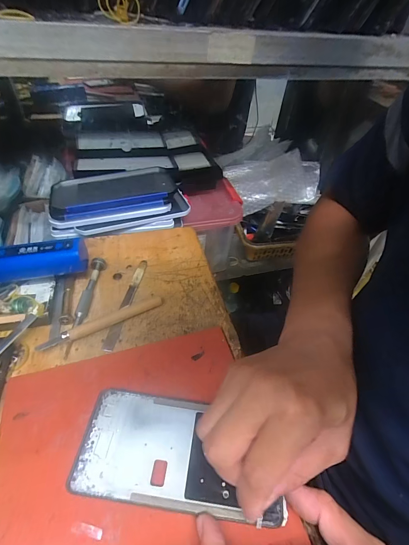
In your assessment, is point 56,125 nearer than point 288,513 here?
No

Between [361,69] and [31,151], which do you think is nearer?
[361,69]

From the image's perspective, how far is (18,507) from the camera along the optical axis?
0.636ft

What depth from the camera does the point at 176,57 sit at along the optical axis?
0.276 meters

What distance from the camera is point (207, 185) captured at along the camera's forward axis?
54.0 cm

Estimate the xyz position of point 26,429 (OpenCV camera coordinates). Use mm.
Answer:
(-143, 126, 228)

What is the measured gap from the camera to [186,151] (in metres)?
0.582

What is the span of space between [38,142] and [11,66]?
51.4 centimetres

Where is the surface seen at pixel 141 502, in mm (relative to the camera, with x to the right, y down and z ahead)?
(-45, 161, 199)

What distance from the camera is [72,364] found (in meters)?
0.269

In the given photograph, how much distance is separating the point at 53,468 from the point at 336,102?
80.2 centimetres

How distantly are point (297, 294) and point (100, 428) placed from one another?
0.213 m

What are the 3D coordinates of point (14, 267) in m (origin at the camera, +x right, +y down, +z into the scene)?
(-0.199, -0.005, 0.297)

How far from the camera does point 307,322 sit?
249 mm

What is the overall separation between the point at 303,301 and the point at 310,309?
0.012m

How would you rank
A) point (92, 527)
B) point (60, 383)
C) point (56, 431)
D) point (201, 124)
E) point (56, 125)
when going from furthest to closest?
point (56, 125)
point (201, 124)
point (60, 383)
point (56, 431)
point (92, 527)

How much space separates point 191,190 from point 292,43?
0.287m

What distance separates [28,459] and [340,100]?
80.9 cm

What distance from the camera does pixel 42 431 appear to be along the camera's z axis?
0.227 m

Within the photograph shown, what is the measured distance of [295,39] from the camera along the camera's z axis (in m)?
0.286

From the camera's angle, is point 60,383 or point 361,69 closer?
point 60,383

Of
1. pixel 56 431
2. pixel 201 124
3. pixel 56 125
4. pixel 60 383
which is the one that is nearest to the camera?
pixel 56 431

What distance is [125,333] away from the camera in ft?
0.988
